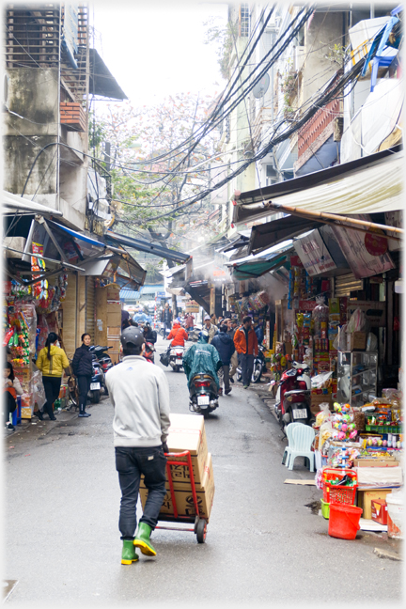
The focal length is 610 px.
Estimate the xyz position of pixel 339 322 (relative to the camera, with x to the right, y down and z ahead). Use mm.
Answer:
(2548, 341, 11281)

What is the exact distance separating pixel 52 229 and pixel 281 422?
5.72 m

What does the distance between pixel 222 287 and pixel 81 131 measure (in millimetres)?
17092

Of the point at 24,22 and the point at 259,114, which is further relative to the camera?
the point at 259,114

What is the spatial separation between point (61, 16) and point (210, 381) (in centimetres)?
867

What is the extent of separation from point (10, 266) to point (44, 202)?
310 centimetres

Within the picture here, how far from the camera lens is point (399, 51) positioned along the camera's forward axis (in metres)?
7.83

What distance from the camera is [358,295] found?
34.8ft

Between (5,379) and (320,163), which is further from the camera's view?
(320,163)

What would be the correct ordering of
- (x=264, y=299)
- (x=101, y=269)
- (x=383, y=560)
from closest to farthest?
(x=383, y=560) → (x=101, y=269) → (x=264, y=299)

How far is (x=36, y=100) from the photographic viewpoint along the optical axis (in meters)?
13.4

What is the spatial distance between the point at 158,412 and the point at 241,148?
2450cm

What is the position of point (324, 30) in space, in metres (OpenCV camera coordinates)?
(2.64, -5.94, 13.12)

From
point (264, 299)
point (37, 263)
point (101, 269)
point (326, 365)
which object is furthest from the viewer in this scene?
point (264, 299)

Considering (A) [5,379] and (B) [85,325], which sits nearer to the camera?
(A) [5,379]

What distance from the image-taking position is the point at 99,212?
59.3ft

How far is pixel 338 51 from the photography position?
11.3 metres

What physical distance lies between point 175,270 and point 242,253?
13.4 metres

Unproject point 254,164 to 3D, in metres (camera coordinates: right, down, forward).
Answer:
(2.25, -6.13, 26.58)

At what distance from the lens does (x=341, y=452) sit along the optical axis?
6.56 meters

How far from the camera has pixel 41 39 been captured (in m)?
13.3

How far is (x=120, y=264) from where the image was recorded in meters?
19.2

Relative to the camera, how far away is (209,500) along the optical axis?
5.45 metres
